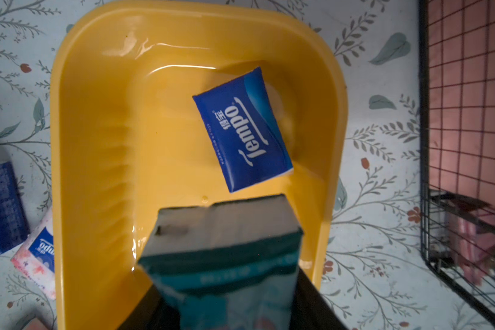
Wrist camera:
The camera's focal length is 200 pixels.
The depth at the navy packet seen at (234, 109) is 143 millimetres.
The navy packet seen at (234, 109) is approximately 49 millimetres in width.
